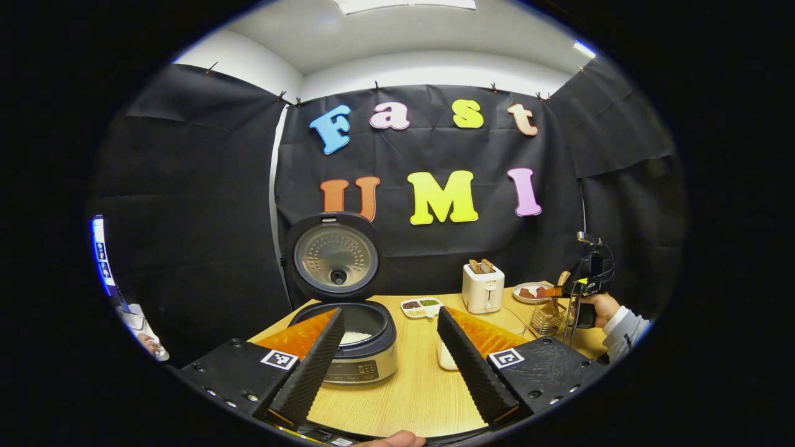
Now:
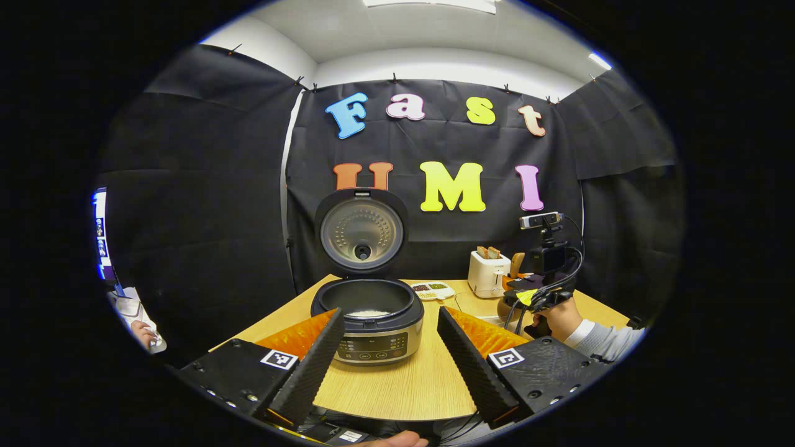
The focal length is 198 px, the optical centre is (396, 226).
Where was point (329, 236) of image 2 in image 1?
[304, 262]
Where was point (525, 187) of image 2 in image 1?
[519, 191]
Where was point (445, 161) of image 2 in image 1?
[433, 171]
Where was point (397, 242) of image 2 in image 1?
[372, 266]
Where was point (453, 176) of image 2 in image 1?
[442, 186]
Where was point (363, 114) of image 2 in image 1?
[346, 127]
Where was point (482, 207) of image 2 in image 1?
[474, 217]
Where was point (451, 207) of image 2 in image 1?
[441, 219]
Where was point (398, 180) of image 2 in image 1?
[386, 194]
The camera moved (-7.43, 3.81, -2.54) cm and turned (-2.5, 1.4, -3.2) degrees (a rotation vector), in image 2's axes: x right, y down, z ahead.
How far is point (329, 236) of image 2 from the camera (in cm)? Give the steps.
Same point in image 1: (304, 262)
Lens distortion: too large to triangulate
Estimated depth ≈ 45.4 cm
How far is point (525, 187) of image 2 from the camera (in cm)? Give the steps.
Same point in image 1: (519, 191)
Lens distortion: too large to triangulate
Estimated depth ≈ 86.7 cm
